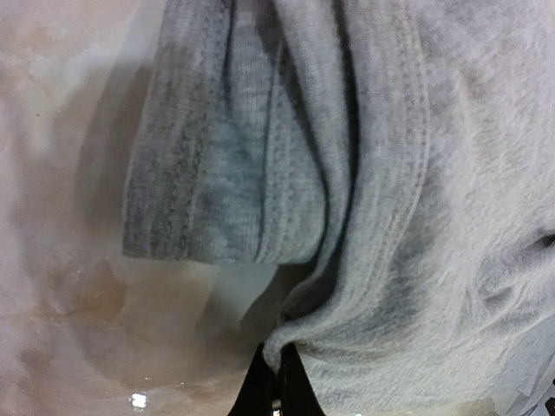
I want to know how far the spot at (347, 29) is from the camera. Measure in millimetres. 48mm
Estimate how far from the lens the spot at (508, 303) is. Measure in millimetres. 142mm
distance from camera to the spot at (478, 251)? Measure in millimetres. 116mm
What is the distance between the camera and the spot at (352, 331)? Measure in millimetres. 94mm
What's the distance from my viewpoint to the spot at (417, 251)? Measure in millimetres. 79mm
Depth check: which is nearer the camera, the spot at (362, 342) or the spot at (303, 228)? The spot at (303, 228)
